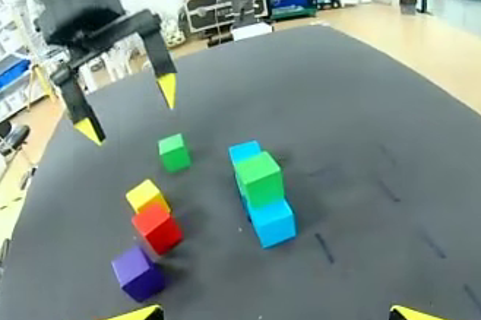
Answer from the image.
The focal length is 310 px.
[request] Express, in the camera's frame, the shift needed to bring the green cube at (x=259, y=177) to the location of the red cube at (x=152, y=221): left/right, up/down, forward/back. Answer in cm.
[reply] 9.7 cm to the left, 3.5 cm down, 2.2 cm forward.
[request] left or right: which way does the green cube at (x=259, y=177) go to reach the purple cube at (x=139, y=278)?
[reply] Left.
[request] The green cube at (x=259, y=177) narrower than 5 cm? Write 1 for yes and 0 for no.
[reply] 1
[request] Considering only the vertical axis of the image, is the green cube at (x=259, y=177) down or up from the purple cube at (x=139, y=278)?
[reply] Up.
